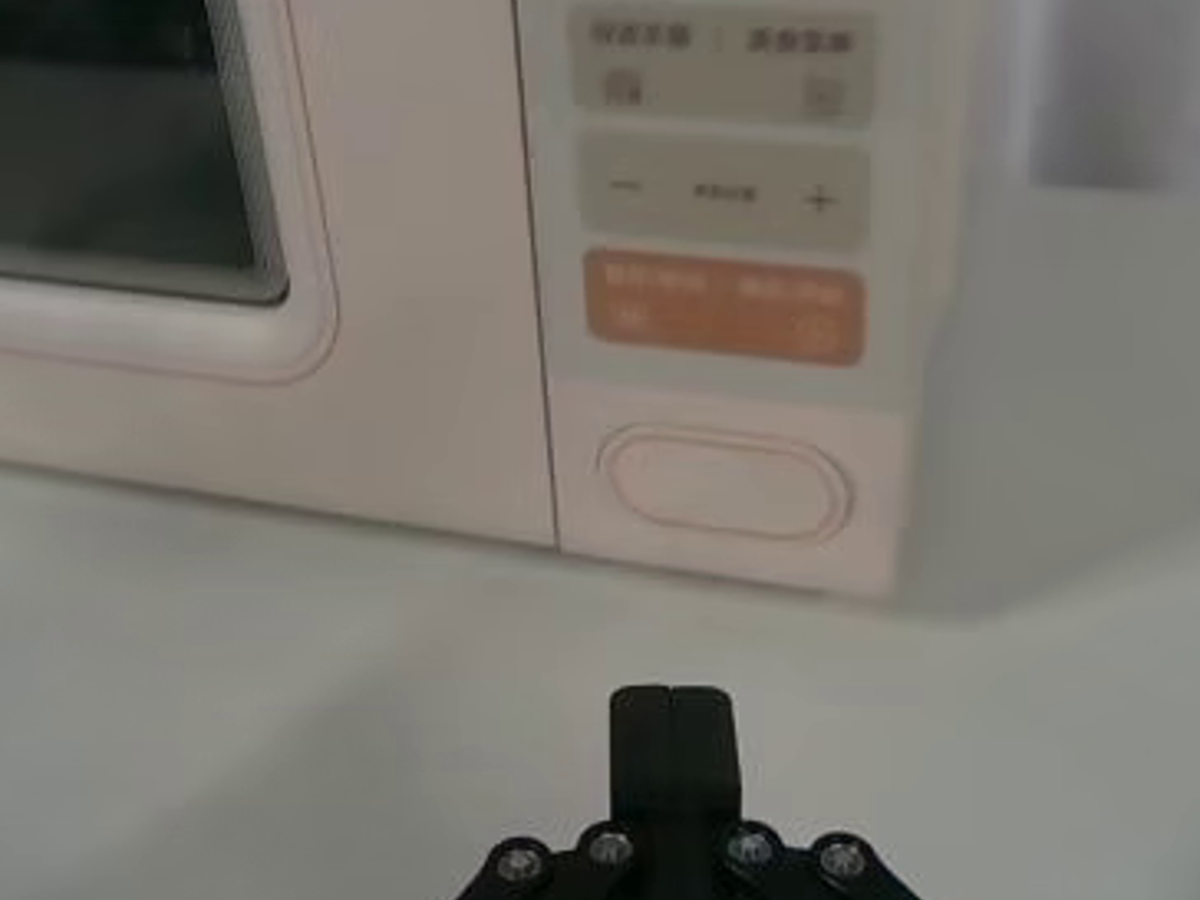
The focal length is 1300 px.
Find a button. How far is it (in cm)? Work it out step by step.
Pixel: (717, 476)
Edges: (600, 470), (852, 498)
Apparent span = √((852 − 600)² + (498 − 470)²) = 254 px
Actual span ≈ 5.8 cm
Depth = focal length × actual span / apparent span = 1300 × 5.8 / 254 = 29.7 cm
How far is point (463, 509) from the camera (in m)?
0.322
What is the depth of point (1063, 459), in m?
0.362
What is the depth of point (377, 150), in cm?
27.8
